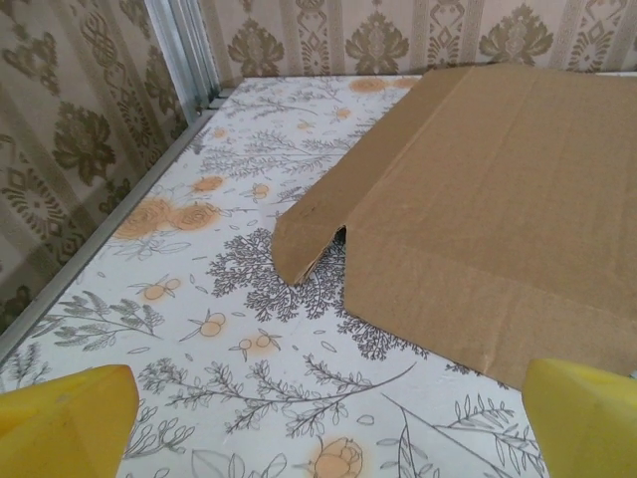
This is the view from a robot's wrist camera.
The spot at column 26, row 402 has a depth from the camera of 7 centimeters.
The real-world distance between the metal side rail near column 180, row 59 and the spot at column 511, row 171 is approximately 38 centimeters.
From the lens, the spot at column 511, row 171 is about 25 centimeters away.
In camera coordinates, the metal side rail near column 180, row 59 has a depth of 44 centimeters.
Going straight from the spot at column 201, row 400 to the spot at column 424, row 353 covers 11 centimeters.
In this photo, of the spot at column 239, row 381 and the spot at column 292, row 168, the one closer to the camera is the spot at column 239, row 381.
